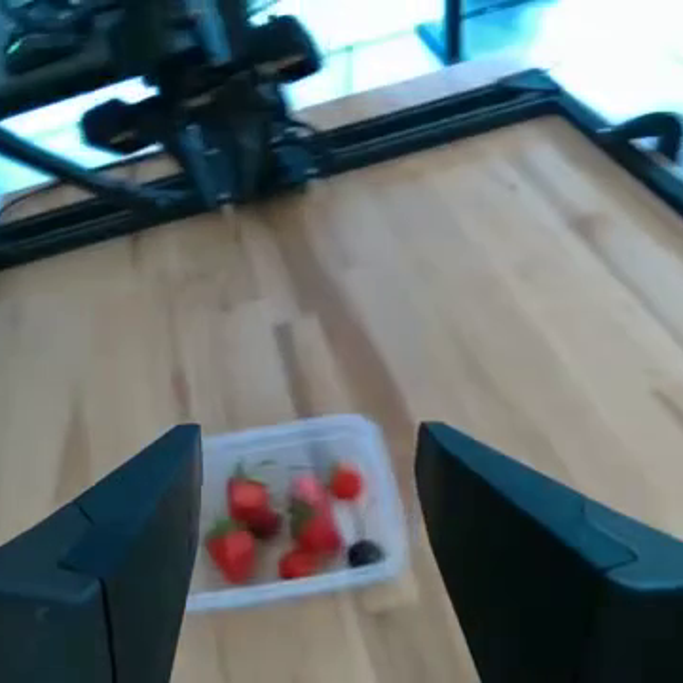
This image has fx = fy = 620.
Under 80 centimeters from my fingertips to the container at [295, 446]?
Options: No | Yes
Yes
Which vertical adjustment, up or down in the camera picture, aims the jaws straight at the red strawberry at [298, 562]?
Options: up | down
down
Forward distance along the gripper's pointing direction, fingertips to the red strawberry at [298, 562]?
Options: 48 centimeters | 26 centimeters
26 centimeters
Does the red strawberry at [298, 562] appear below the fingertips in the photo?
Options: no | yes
yes
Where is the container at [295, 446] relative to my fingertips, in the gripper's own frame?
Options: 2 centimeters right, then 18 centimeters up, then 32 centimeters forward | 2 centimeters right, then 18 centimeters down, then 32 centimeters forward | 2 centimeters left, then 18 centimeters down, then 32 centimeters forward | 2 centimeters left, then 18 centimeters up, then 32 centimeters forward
2 centimeters right, then 18 centimeters down, then 32 centimeters forward
